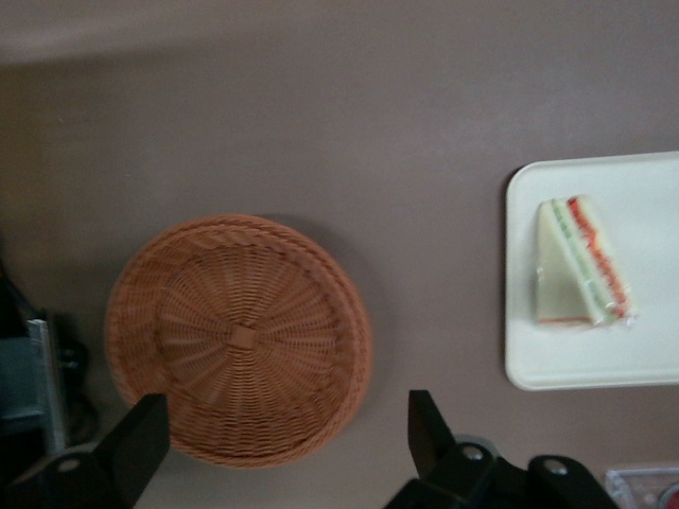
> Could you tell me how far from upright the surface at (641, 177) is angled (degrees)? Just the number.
89
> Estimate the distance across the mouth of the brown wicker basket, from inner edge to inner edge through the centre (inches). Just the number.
10.8
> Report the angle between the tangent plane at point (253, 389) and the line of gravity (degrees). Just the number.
88
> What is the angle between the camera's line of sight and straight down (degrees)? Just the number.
11
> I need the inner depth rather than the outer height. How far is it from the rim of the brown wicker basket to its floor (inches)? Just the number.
1.8
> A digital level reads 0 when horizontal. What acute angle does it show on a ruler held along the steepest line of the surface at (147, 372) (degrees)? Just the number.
58
